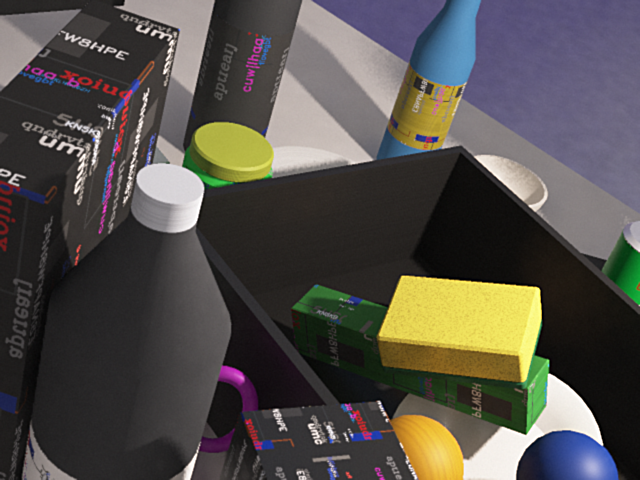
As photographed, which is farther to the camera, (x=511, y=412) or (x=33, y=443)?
(x=511, y=412)

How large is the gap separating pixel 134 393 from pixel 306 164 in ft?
1.994

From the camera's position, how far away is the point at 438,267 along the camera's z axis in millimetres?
1031

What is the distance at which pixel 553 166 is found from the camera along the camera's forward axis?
49.43 inches

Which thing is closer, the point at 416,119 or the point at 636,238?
the point at 636,238

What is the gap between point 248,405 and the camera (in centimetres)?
73.6

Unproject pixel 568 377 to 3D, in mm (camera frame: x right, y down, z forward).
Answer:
(203, 112, 926)

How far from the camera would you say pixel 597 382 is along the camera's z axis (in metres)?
0.902

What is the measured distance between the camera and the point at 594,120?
10.190ft

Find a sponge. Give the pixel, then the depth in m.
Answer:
(461, 331), 0.768 m

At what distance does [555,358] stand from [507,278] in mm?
79

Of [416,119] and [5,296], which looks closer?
[5,296]

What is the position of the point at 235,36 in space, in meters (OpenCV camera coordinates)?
(-0.074, -0.179, 0.995)

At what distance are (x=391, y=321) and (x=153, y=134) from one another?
0.221m

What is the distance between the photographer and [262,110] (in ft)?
3.442

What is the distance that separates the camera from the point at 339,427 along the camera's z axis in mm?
548

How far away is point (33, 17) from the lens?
1.220 metres

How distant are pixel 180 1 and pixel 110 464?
2.907ft
